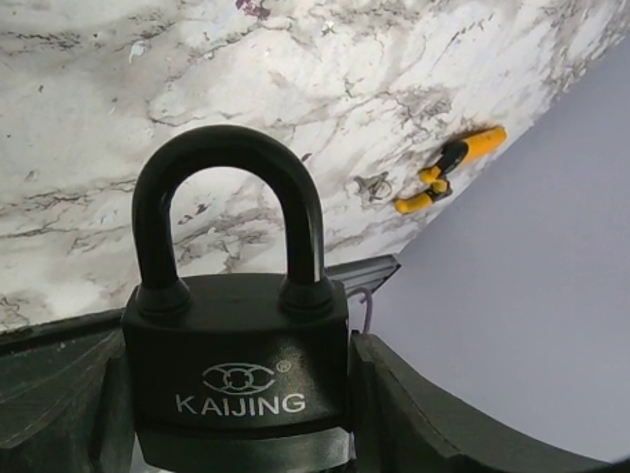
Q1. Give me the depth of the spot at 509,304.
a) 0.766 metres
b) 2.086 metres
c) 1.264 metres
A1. a

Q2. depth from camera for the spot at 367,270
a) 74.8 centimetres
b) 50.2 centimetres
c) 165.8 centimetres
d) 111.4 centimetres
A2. a

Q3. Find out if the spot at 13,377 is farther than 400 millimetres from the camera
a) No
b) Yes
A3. a

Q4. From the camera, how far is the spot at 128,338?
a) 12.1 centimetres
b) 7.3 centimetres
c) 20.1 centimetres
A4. a

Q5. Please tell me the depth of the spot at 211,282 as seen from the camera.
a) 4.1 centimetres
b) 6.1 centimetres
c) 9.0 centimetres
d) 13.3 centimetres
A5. d

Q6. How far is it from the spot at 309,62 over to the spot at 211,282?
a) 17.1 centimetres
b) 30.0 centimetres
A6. a

